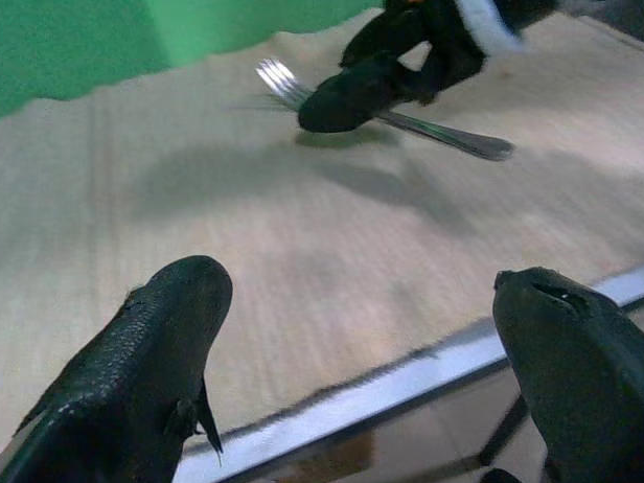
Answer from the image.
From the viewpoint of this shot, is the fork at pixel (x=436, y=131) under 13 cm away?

nope

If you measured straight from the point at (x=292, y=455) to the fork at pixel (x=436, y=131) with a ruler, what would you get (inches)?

8.3 in

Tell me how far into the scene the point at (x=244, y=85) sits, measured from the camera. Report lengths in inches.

13.6 in

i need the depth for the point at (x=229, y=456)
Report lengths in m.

0.172 m

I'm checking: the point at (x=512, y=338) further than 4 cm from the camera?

yep

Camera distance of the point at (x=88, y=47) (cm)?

34.6 cm

